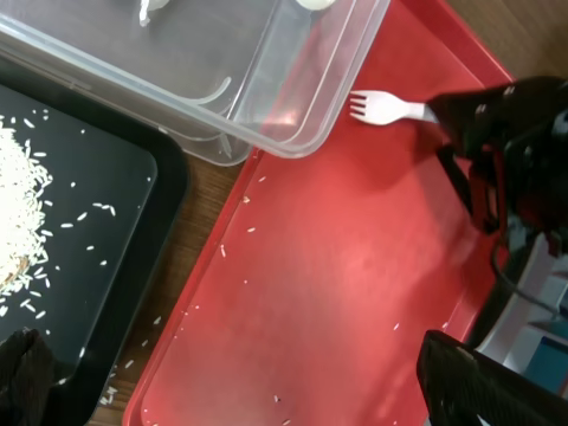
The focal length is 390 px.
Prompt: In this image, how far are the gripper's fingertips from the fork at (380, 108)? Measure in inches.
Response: 10.5 in

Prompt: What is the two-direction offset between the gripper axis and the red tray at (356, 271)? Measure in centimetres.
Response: Right 10.5 cm; down 11.7 cm

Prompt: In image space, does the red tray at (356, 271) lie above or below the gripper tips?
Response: Above

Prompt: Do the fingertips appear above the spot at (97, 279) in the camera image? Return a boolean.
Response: False

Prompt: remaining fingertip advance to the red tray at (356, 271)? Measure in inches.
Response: 8.0 in

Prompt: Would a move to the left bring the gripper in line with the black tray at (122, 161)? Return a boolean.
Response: True

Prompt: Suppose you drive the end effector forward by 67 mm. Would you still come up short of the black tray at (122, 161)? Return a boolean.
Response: True

